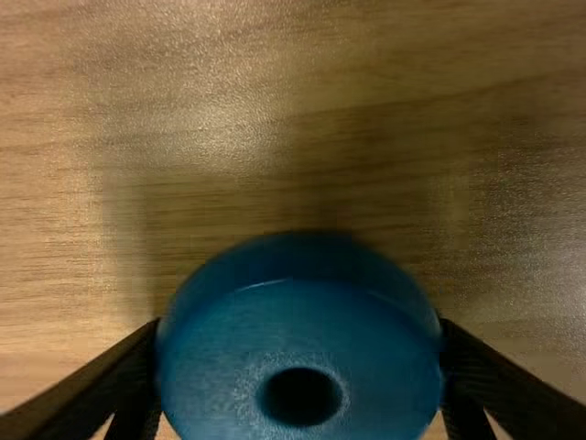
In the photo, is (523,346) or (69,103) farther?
(523,346)

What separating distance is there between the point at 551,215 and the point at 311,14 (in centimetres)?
6.7

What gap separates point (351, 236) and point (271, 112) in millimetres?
32

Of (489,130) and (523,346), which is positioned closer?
(489,130)

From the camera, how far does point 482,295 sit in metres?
0.088

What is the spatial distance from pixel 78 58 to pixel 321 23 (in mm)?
45

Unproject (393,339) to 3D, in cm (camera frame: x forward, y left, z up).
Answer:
(7.1, -1.9, -2.4)

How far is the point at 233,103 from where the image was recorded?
6.9 centimetres

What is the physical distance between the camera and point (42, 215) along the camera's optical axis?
0.257ft

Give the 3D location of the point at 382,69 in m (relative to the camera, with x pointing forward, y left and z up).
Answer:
(0.067, -0.016, 0.028)

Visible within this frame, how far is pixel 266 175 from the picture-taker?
7.5cm

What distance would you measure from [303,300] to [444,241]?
1.44 inches

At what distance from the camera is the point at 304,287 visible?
67 mm

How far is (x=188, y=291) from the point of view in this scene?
76 mm

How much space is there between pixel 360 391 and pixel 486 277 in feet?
0.133

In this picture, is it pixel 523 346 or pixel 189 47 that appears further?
pixel 523 346

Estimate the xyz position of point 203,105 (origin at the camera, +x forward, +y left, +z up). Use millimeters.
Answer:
(69, 18, 22)

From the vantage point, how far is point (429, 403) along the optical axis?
7.6 centimetres

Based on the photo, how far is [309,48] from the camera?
0.065m

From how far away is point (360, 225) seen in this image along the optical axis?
0.080m
